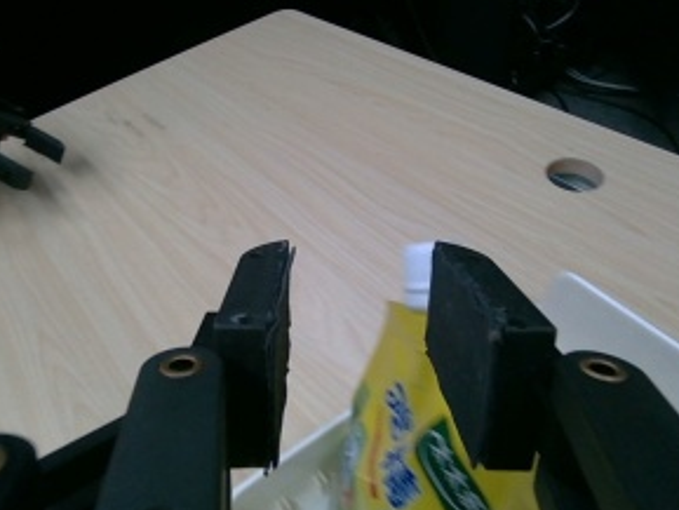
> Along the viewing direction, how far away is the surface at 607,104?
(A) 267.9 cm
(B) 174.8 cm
B
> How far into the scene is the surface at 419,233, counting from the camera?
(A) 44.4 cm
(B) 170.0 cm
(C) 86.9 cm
A
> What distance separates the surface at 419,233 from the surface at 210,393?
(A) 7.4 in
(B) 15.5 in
B
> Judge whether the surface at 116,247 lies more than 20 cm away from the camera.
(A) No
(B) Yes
B
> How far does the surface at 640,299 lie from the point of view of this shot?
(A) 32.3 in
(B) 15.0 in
B
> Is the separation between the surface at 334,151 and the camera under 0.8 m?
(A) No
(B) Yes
B
